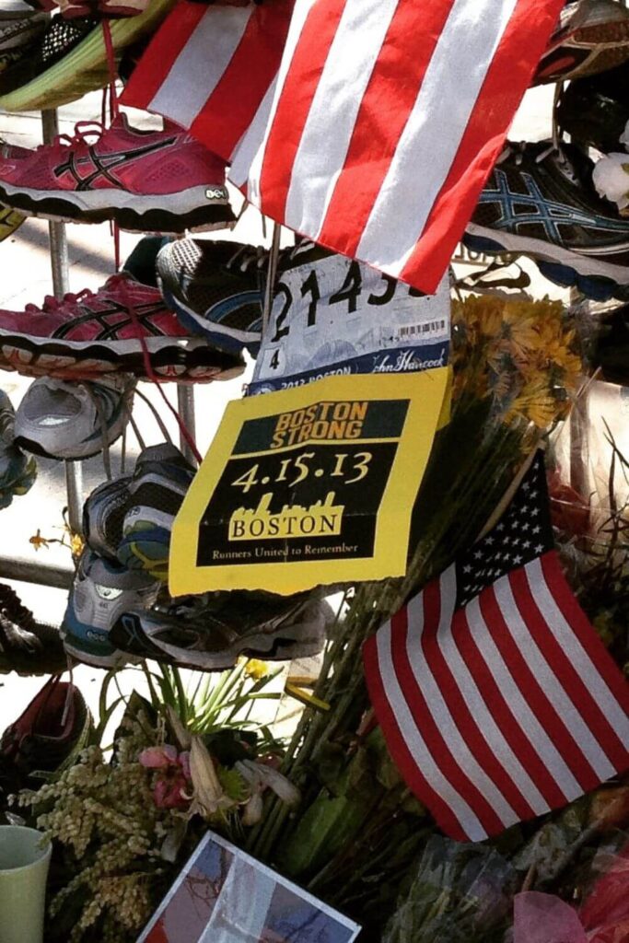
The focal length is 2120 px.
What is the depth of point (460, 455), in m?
2.232
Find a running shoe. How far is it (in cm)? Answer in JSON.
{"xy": [225, 630], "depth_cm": 234.0}
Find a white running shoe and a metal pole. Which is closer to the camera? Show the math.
White running shoe: at (102, 608), depth ~ 242.8 cm
Metal pole: at (61, 289), depth ~ 275.6 cm
Depths: 242.8 < 275.6
Answer: white running shoe
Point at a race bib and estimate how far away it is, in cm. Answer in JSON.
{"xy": [348, 326], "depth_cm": 212.2}
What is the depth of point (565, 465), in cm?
234.0
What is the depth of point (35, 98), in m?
2.381
